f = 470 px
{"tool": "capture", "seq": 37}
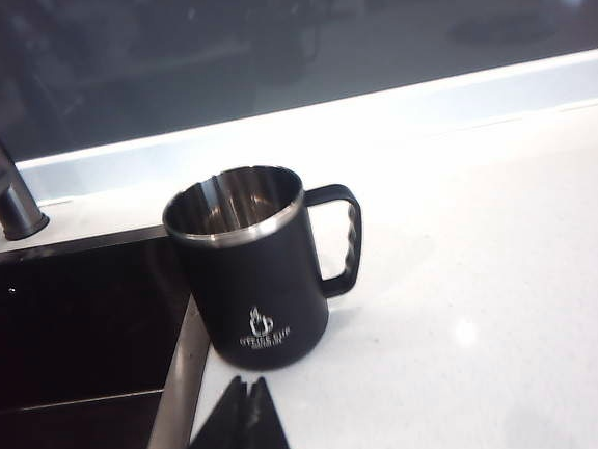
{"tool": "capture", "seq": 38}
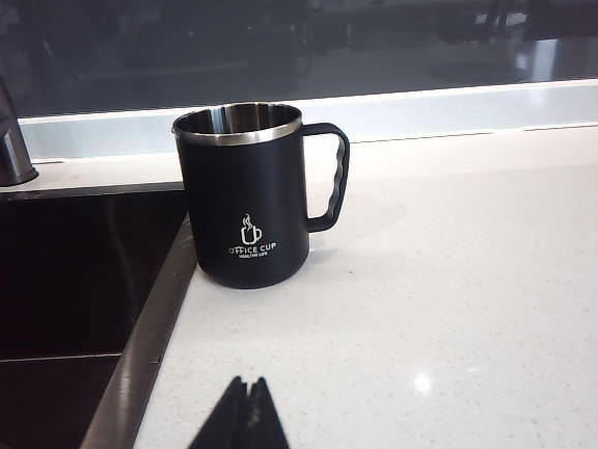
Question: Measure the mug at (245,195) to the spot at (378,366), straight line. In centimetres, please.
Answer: 12.5 centimetres

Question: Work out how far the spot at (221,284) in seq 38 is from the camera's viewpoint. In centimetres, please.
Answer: 33.1 centimetres

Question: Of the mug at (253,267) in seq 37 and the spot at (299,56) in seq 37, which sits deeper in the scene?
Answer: the spot at (299,56) in seq 37

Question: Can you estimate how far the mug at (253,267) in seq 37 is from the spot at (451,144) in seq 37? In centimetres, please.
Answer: 34.9 centimetres

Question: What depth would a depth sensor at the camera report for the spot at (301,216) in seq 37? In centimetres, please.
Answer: 26.4 centimetres

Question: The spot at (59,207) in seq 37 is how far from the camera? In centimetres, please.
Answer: 57.7 centimetres

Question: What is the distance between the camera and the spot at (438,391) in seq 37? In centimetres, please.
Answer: 27.0 centimetres

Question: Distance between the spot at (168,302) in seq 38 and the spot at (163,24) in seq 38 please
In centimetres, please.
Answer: 38.1 centimetres

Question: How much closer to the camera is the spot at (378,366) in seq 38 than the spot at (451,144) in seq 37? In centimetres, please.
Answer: 27.0 centimetres

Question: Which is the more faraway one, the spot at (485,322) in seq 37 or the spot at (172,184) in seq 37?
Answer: the spot at (172,184) in seq 37

